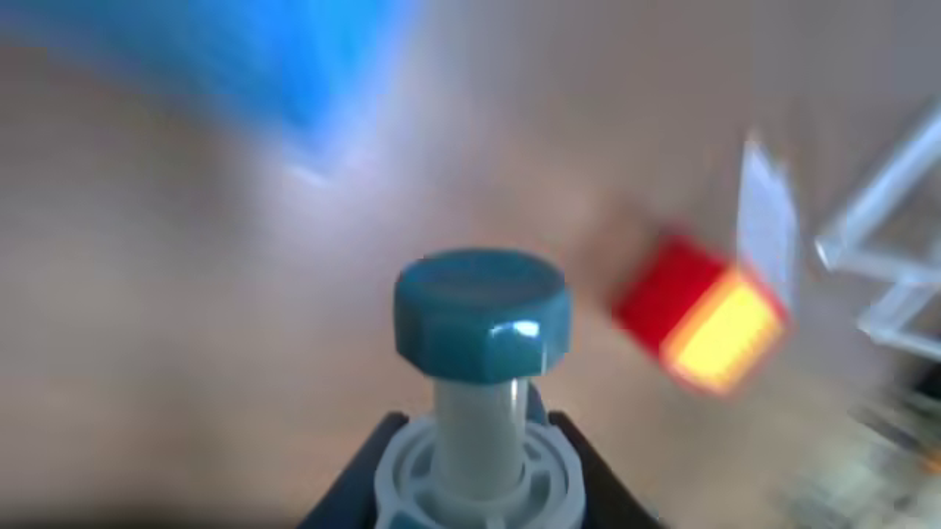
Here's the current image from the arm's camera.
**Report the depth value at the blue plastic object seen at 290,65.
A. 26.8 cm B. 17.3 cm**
B.

